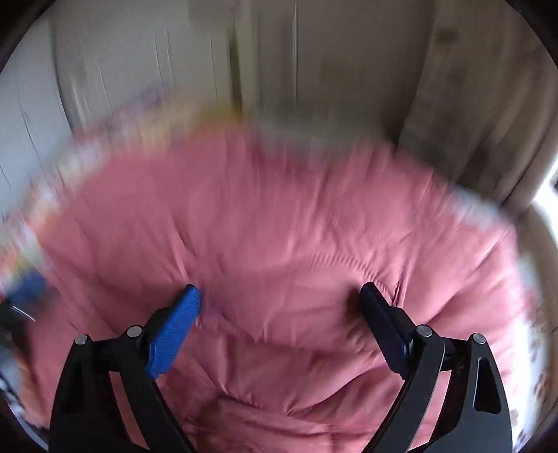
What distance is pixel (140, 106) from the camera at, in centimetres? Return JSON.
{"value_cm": 65.0}
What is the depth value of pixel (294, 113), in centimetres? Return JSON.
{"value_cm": 77.1}
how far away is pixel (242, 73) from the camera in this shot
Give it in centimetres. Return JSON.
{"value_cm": 73.6}
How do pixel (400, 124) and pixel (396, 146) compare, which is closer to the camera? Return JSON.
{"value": "pixel (396, 146)"}
